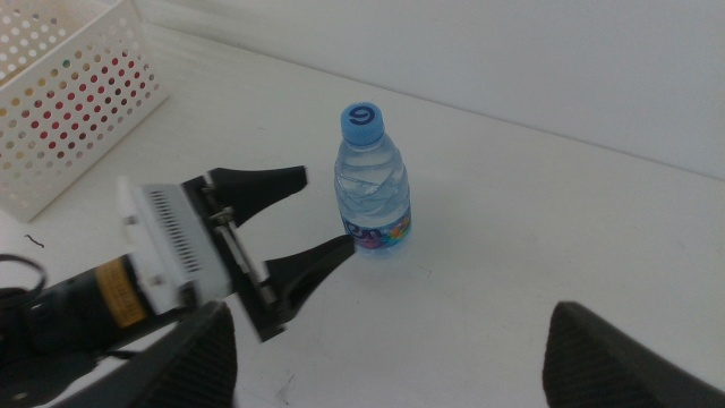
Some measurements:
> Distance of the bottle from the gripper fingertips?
29.2 cm
